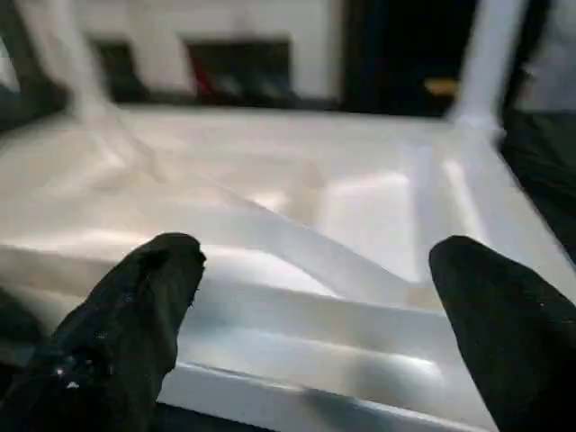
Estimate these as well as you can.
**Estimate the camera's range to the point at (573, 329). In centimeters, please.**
5.8 cm

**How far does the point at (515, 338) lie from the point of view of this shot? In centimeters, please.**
6.6 cm

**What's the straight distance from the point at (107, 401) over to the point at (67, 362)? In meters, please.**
0.009 m

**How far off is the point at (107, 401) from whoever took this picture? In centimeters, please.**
5.7 cm

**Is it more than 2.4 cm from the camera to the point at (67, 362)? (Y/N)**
Y

